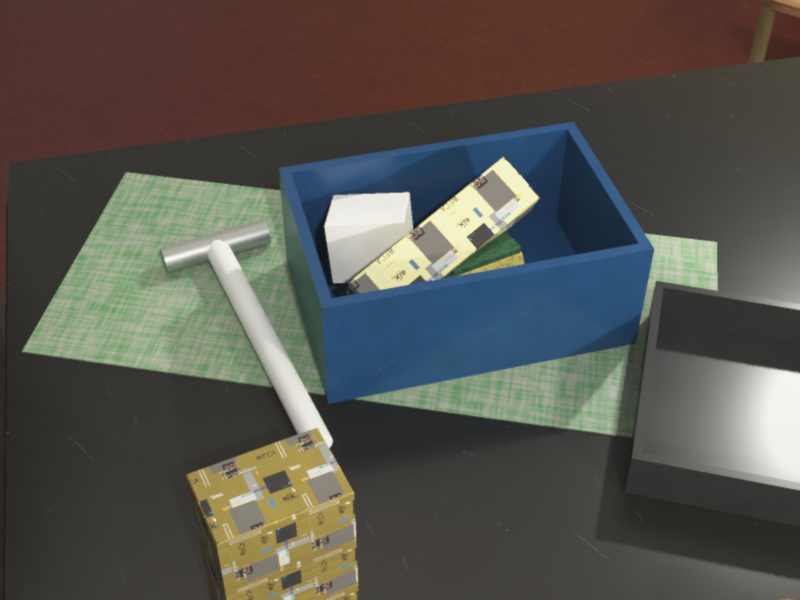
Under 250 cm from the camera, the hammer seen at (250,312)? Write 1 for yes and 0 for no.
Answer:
1
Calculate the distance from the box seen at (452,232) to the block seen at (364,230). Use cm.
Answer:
about 8.5 cm
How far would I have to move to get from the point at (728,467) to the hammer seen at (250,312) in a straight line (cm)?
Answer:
about 45.6 cm
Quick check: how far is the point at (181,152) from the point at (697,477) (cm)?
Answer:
about 69.9 cm
